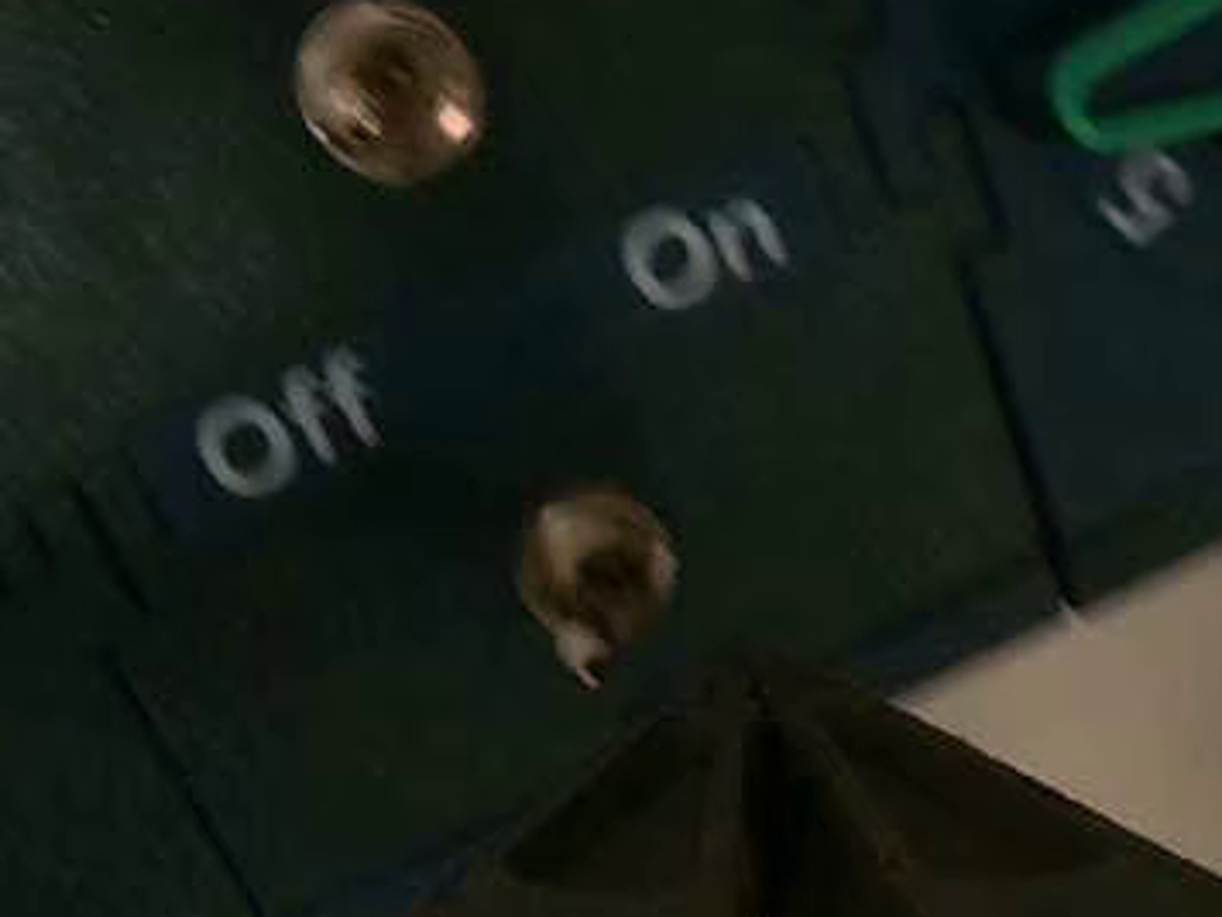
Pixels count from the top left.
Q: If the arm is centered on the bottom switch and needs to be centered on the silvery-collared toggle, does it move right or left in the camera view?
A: Left.
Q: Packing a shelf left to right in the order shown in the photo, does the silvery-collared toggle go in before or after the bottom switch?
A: Before.
